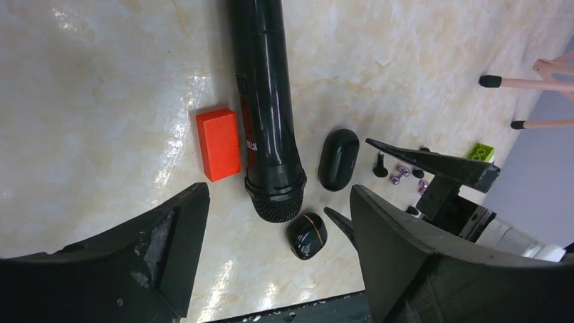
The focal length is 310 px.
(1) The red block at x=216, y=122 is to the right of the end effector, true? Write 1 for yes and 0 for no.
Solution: 0
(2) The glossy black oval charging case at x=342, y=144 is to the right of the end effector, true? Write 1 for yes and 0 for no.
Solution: 1
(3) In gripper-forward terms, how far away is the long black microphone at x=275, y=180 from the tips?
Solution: About 5.1 centimetres
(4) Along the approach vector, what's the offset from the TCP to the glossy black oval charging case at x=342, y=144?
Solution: About 11.7 centimetres
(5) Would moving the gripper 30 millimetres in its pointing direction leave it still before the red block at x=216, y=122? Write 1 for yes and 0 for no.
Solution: 1
